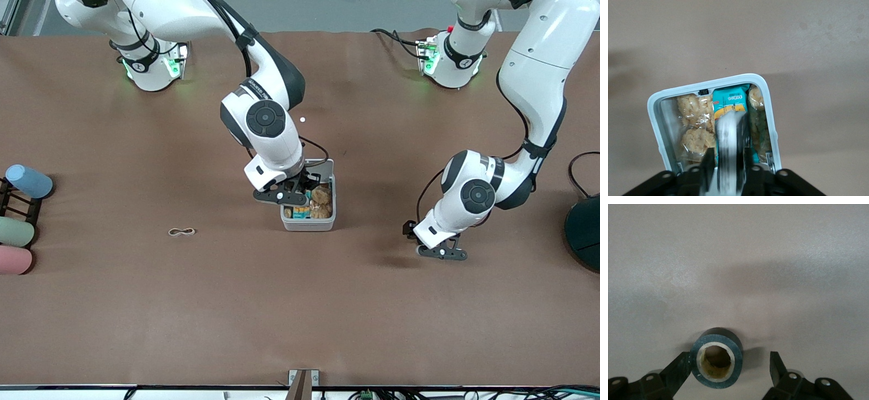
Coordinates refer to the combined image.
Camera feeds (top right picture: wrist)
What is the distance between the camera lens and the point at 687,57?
29.3cm

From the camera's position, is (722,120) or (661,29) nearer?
(722,120)

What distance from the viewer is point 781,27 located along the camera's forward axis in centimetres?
26.5

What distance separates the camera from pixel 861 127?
0.911 feet

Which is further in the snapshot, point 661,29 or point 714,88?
point 661,29

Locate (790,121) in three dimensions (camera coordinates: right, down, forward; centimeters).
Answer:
(9.4, 4.3, 29.1)

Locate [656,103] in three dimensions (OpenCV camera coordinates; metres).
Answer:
(-0.101, 0.005, 0.191)

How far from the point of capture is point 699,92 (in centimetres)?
18.0

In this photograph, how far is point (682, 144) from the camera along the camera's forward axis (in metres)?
0.233

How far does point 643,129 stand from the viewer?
33.3cm

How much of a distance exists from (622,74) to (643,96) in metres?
0.062

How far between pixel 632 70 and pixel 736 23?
226mm

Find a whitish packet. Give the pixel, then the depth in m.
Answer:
(728, 135), 0.142 m

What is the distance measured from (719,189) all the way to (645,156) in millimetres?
283

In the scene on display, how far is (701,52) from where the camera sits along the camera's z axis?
28.8 cm

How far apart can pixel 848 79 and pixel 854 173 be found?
177 mm

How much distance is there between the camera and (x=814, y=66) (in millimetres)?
269

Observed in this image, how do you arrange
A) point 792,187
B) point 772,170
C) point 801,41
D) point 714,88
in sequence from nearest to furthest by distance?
point 792,187 < point 714,88 < point 772,170 < point 801,41
